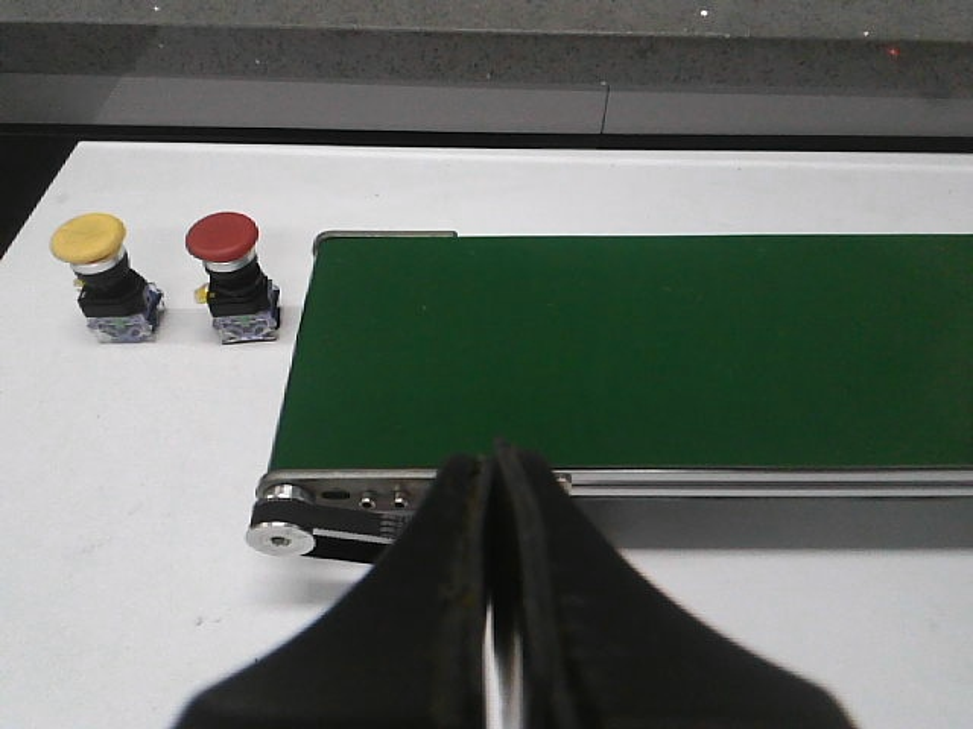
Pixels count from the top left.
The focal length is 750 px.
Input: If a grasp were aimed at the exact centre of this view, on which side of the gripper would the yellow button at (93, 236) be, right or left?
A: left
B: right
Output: A
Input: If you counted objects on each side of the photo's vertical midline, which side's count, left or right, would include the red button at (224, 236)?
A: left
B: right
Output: A
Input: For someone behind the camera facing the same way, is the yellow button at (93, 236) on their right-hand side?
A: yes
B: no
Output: B
